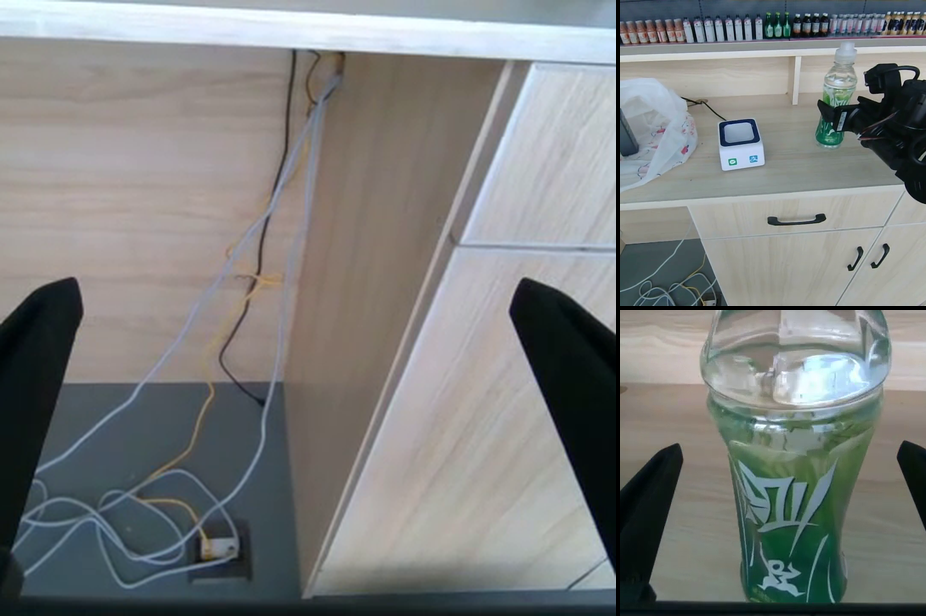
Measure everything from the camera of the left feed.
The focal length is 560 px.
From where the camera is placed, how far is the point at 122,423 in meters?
1.256

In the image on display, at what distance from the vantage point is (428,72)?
1.565 feet

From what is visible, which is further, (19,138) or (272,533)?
(272,533)

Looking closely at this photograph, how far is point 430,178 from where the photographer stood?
0.459m

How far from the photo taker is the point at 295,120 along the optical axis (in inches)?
35.45

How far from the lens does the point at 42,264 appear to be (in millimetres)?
1071

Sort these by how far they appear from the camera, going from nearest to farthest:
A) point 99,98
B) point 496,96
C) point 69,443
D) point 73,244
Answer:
point 496,96
point 99,98
point 73,244
point 69,443

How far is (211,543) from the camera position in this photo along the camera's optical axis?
1112mm

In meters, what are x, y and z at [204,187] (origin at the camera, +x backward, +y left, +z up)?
(-0.986, 0.176, 0.201)

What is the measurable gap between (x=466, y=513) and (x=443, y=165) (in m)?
0.493

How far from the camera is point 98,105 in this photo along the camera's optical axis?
0.870 meters

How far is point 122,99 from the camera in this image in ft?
2.854

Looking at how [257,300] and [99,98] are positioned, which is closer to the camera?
[99,98]

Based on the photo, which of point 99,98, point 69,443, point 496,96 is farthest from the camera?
point 69,443

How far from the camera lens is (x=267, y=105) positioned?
0.895m

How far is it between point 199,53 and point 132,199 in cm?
27.7

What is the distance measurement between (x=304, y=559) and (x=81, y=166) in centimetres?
79.0

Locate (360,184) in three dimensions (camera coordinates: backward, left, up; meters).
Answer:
(-0.685, -0.060, 0.140)

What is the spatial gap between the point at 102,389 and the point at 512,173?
1.139 meters

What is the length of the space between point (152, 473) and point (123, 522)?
0.371 feet

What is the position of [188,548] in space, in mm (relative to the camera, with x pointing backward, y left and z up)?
(-1102, 230, -469)

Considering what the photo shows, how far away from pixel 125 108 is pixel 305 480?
0.688 meters

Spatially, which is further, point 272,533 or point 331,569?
point 272,533
